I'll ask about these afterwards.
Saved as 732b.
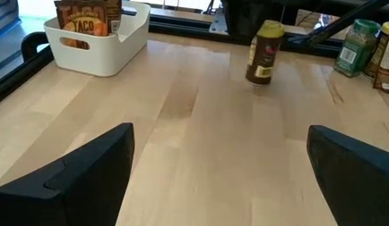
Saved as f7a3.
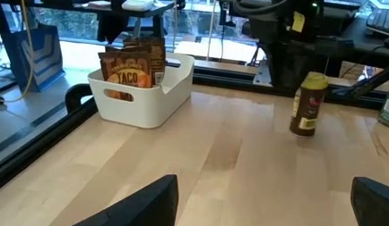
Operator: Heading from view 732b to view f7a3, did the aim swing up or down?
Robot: Up
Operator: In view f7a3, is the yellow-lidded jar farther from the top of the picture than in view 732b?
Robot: Yes
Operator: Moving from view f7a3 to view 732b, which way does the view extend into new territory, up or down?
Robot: Down
